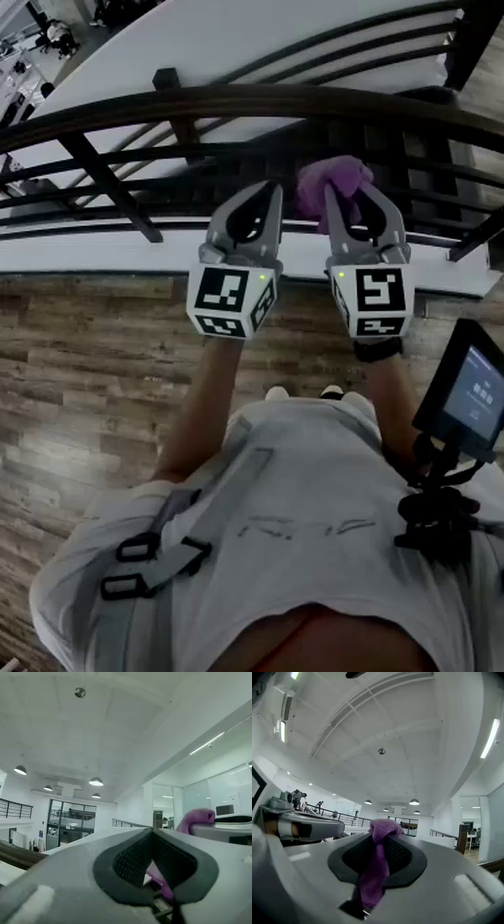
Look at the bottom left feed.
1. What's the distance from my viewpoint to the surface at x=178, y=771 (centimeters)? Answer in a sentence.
From the viewpoint of this photo, the surface at x=178, y=771 is 362.5 cm away.
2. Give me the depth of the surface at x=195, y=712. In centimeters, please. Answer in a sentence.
The surface at x=195, y=712 is at a depth of 90.8 cm.
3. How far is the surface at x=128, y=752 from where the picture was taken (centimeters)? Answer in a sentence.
From where the picture was taken, the surface at x=128, y=752 is about 369.8 cm away.
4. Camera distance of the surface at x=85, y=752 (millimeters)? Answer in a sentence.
The depth of the surface at x=85, y=752 is 3825 mm.
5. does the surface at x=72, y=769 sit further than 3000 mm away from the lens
Yes.
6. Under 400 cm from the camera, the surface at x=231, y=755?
Yes.
